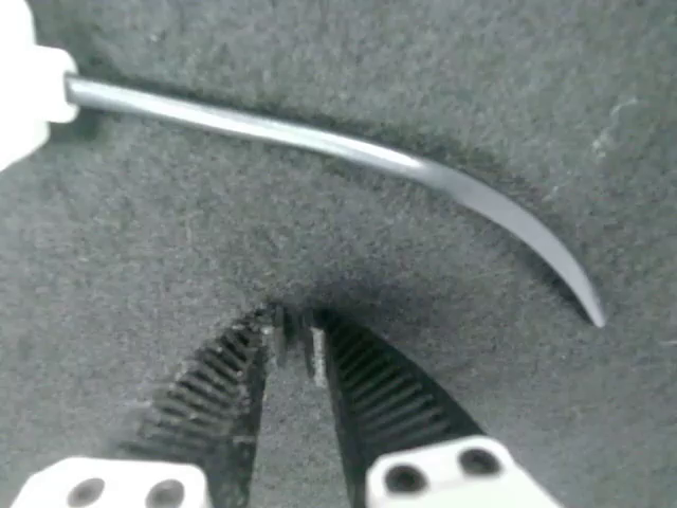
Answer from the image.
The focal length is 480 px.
What depth does the camera see point (485, 133) at? Tell me briefly. Answer: The camera is 4.5 inches from point (485, 133).
Point (328, 134) is how far from the camera? Tell me briefly. Answer: 4.3 inches or so.
Calculate the distance from point (417, 134) to point (341, 143). Tell me briefly. Answer: Close to 0.7 inches.
